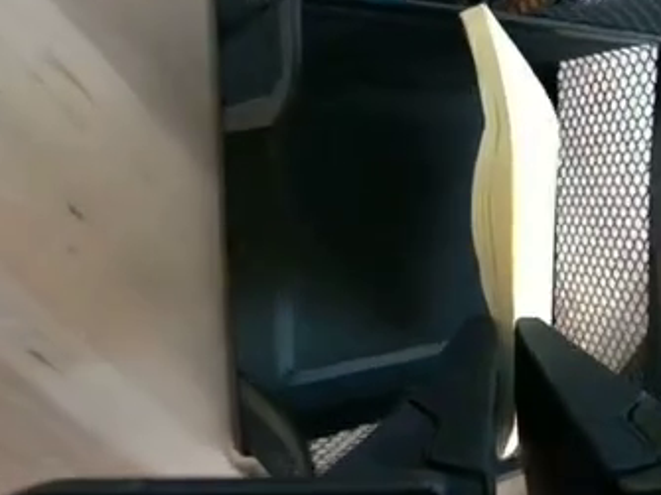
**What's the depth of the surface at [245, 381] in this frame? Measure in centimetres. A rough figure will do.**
17 cm.

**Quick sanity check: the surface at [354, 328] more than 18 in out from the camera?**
No.

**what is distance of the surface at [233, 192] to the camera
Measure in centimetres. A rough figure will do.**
17 cm.

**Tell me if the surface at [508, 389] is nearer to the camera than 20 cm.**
Yes.

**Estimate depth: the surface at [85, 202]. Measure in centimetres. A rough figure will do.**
16 cm.

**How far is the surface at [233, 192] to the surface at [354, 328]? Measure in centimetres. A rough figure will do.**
5 cm.

